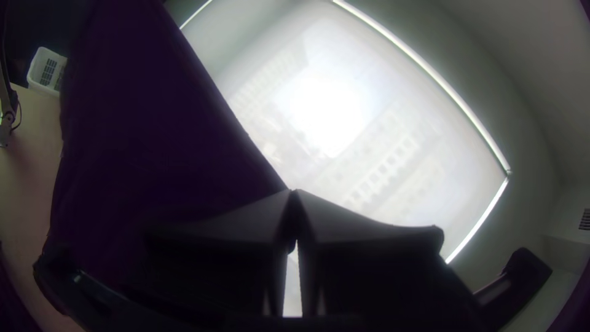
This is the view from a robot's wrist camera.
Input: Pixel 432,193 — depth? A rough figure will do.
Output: 64 cm
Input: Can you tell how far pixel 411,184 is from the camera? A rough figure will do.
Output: 67 cm
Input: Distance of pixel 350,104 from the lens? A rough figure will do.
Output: 73 cm
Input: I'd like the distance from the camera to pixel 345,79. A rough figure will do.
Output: 73 cm
